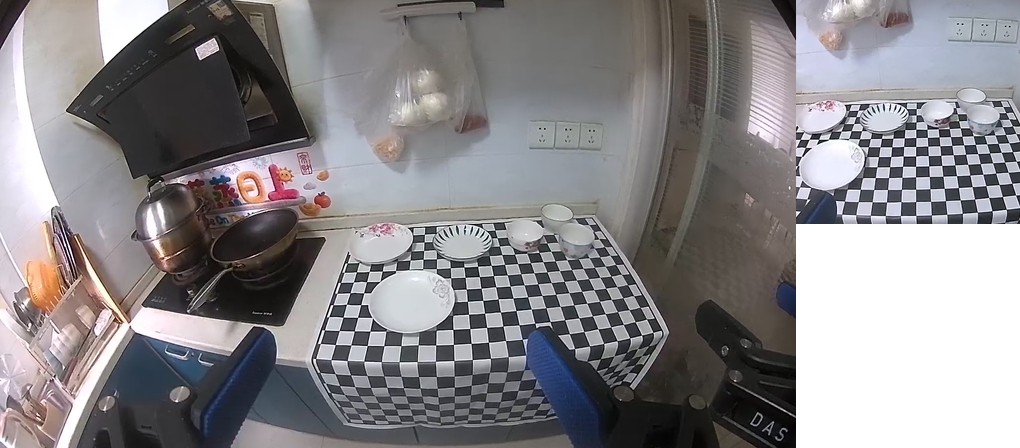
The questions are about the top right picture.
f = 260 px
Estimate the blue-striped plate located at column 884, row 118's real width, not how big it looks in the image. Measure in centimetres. I'd estimate 16.8 centimetres.
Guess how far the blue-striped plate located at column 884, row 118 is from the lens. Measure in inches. About 33.4 inches.
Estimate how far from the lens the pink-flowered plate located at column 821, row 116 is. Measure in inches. Depth: 33.5 inches.
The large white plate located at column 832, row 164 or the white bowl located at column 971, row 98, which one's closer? The large white plate is closest.
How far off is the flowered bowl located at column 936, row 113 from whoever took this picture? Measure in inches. The depth is 34.2 inches.
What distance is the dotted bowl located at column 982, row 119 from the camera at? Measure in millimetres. About 821 millimetres.
